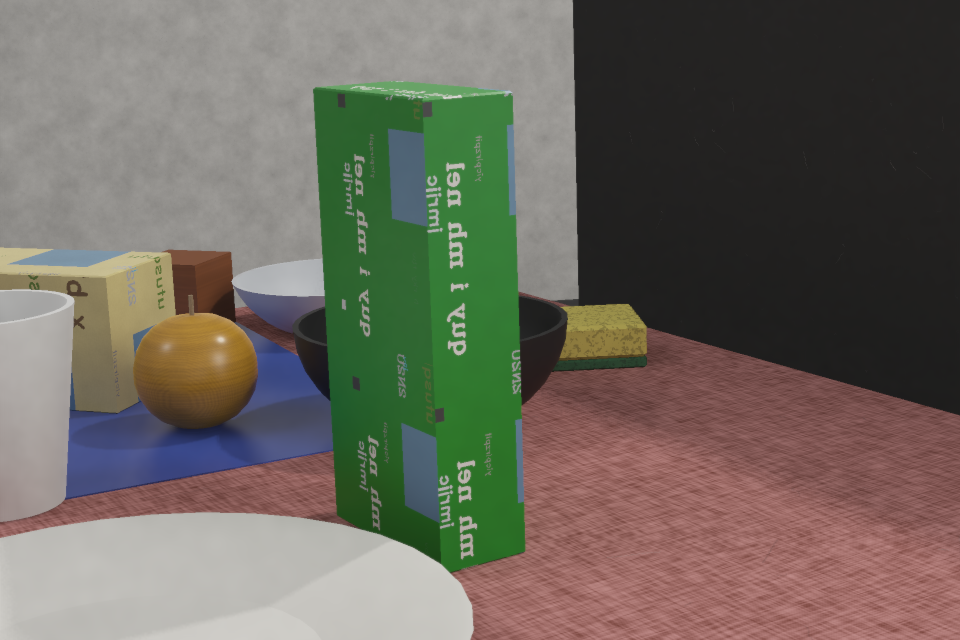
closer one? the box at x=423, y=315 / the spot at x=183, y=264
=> The closer one is the box at x=423, y=315.
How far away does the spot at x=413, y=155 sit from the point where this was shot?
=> Looks like 570 mm.
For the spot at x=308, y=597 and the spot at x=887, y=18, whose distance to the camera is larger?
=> The spot at x=887, y=18 is more distant.
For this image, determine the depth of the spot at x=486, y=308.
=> It's about 590 mm away.
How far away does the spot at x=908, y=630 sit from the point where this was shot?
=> 539 mm.
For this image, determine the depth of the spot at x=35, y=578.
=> Close to 583 mm.
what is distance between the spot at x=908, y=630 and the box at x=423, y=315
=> They're about 203 mm apart.
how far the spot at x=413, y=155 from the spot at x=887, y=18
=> It comes to 471 mm.
